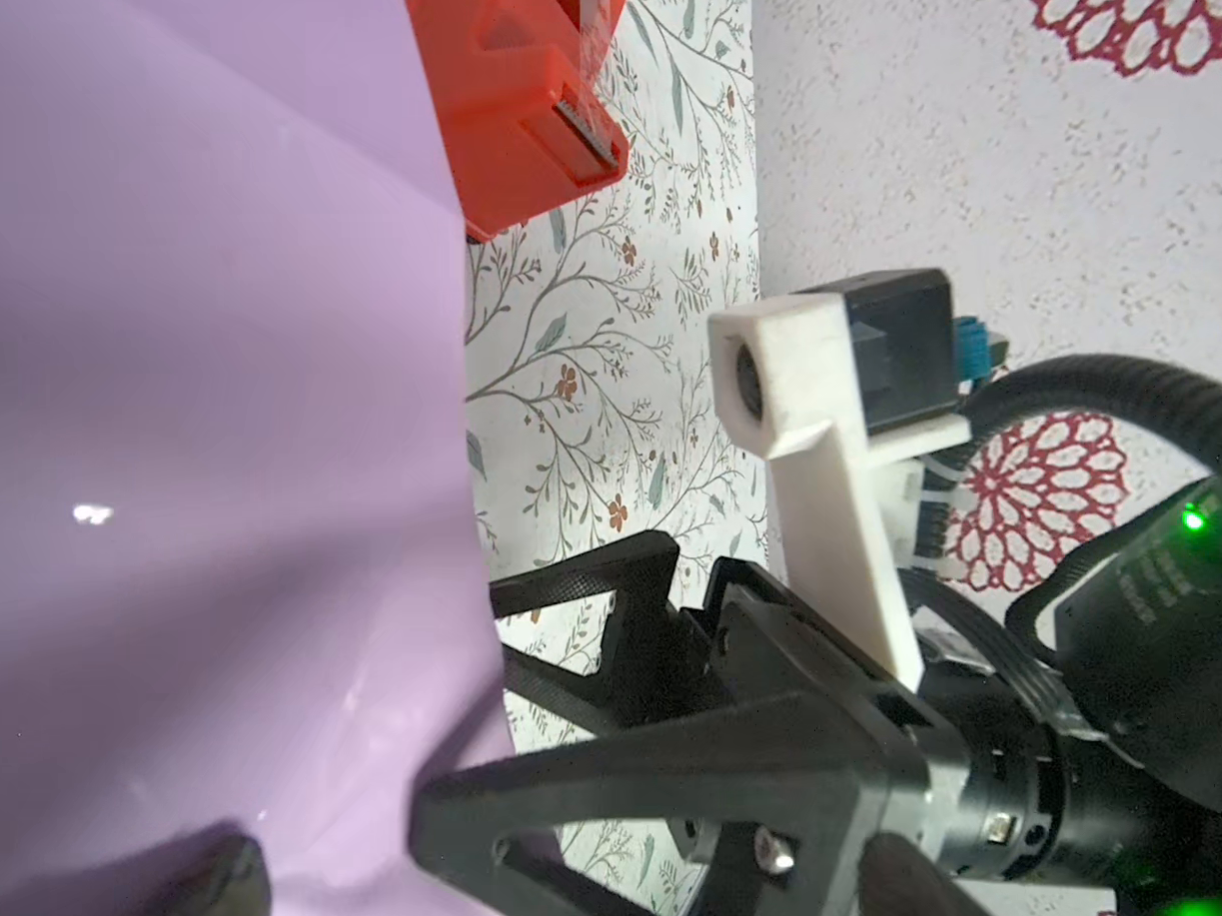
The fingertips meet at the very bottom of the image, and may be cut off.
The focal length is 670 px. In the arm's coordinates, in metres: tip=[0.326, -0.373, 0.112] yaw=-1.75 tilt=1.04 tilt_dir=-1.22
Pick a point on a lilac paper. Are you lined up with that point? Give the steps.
Lilac paper: at (62, 216)
Spot straight below the gripper: (375, 800)
Offset right in the picture ≈ -0.050 m
Offset up in the picture ≈ 0.075 m
Picture right, in the arm's axes = (cos(yaw), sin(yaw)) = (cos(-1.75), sin(-1.75)) = (-0.178, -0.984)
Picture up, in the arm's axes = (-sin(yaw), cos(yaw)) = (0.984, -0.178)
Move = offset right * picture right + offset up * picture up = -0.050 * (-0.178, -0.984) + 0.075 * (0.984, -0.178) = (0.083, 0.036) m
Target = tip + move = (0.326, -0.373) + (0.083, 0.036) = (0.409, -0.337) m
Length of the move = sqrt(0.083^2 + 0.036^2) = 0.090 m
Lined up (within 0.02 m)? 0.090 >= 0.02, so no
